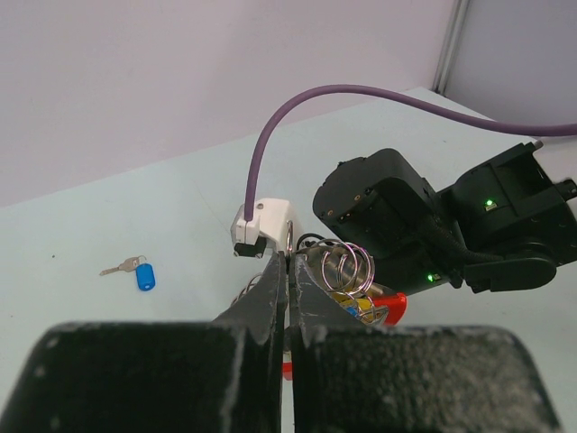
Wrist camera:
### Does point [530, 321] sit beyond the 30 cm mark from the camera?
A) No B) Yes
B

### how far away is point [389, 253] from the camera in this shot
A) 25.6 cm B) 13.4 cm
A

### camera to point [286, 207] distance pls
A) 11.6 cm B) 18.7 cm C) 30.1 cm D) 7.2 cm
C

